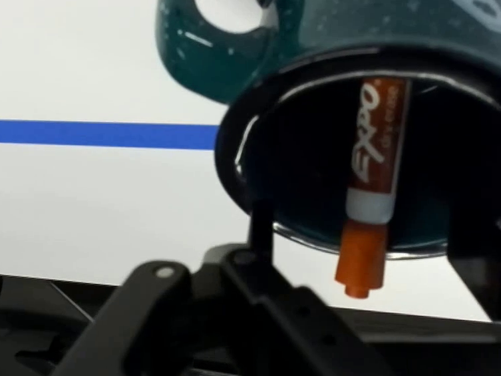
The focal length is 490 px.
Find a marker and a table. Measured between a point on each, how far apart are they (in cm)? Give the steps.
Marker: pixel (374, 172), depth ≈ 16.1 cm
Table: pixel (8, 72), depth ≈ 28.0 cm
Difference across the image ≈ 19.3 cm
Depth difference = 28.0 - 16.1 = 11.9 cm
Distance = √(difference across the image² + depth difference²) = √(19.3² + 11.9²) = 22.7 cm
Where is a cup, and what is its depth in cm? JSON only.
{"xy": [394, 12], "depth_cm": 11.8}
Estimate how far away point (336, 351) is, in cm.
8.3
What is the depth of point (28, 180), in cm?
37.6
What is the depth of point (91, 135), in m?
0.315
